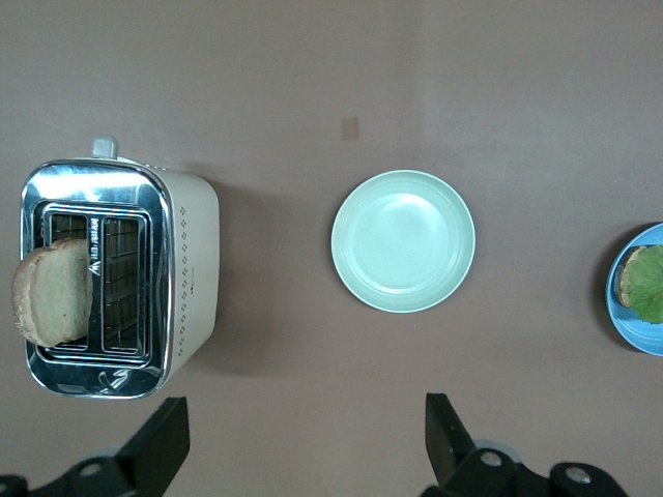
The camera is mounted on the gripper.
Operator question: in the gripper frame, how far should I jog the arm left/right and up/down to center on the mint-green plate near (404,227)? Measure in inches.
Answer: right: 4.3, up: 2.5
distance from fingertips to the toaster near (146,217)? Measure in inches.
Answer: 12.0
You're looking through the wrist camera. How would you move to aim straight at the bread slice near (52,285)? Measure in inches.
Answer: left: 10.3, up: 0.5
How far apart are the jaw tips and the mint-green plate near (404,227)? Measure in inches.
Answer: 16.9
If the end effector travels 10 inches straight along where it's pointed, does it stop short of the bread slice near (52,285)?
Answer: No.
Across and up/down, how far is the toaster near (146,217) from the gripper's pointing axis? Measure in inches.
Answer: left: 6.9, up: 3.0
